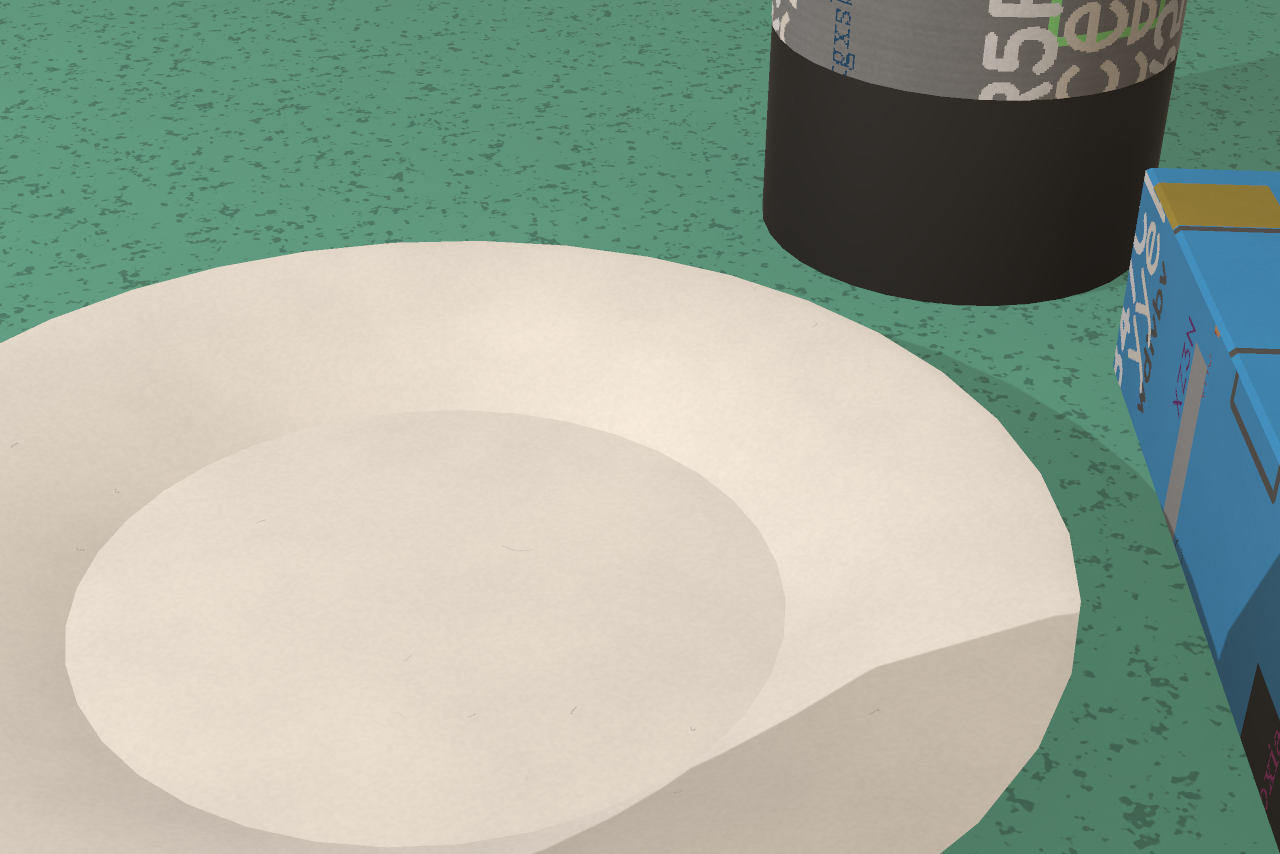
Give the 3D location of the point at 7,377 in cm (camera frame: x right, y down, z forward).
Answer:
(-9.7, -0.8, 28.9)

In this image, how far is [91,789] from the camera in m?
0.22

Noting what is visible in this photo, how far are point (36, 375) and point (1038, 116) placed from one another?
0.17m

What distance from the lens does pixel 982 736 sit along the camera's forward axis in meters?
0.22

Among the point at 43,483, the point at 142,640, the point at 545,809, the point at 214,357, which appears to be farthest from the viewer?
the point at 214,357

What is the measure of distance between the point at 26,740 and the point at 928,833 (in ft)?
0.36

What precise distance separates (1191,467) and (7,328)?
7.97 inches

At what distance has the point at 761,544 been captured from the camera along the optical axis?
27.1cm

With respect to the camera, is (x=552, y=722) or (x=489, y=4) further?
(x=489, y=4)

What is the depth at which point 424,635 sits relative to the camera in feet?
0.83

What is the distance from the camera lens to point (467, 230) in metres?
0.37

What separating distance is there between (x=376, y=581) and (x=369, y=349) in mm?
57

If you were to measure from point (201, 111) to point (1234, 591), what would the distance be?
0.860 feet

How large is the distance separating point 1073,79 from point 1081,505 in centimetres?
8.0

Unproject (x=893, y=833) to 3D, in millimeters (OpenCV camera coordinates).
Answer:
(28, 45, 206)

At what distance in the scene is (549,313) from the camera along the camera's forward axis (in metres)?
0.31

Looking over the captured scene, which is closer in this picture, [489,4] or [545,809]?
[545,809]

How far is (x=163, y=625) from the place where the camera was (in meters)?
0.25

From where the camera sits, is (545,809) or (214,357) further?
(214,357)

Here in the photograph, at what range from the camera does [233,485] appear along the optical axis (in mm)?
283

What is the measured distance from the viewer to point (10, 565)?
10.16 inches

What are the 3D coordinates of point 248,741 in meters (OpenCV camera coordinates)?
(-0.049, 0.039, 0.234)

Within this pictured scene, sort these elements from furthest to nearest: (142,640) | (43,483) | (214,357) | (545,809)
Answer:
(214,357), (43,483), (142,640), (545,809)
